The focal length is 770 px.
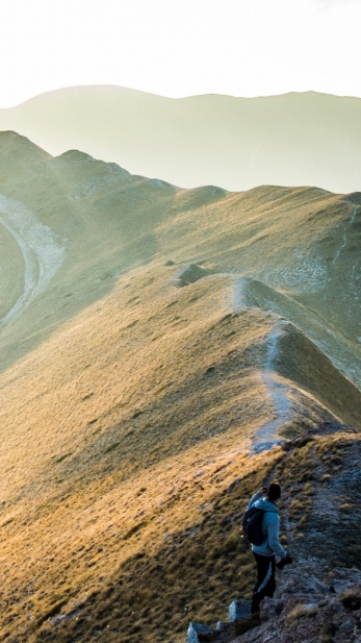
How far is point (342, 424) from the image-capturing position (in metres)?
28.1

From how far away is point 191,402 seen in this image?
115 ft

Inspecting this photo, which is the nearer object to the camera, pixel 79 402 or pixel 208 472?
pixel 208 472

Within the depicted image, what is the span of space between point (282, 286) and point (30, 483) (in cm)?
3841

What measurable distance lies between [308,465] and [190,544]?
13.9 feet

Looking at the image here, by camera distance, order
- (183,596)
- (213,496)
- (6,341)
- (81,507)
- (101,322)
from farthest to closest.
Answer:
(6,341), (101,322), (81,507), (213,496), (183,596)

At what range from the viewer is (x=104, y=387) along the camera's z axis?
45814 millimetres

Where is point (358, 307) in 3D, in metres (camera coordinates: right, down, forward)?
(15.14, -1.08, 67.44)

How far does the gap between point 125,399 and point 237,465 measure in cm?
1687

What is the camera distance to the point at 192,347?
4273 centimetres

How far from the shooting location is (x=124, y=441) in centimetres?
3556

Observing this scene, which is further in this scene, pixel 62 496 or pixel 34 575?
pixel 62 496

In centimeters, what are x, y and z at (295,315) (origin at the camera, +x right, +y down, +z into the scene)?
(833, -39, 5693)

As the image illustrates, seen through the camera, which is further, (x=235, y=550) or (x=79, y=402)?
(x=79, y=402)

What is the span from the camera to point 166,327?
51.3 metres

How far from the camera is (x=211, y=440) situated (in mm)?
29572

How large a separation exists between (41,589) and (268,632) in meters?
11.0

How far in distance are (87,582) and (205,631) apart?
21.9 feet

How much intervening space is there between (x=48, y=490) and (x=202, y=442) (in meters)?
9.65

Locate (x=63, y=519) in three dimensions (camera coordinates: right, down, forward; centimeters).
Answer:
(-468, 794, 3056)

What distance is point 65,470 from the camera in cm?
3675

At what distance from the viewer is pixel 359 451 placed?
22743 mm

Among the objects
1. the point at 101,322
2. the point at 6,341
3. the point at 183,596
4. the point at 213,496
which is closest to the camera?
the point at 183,596
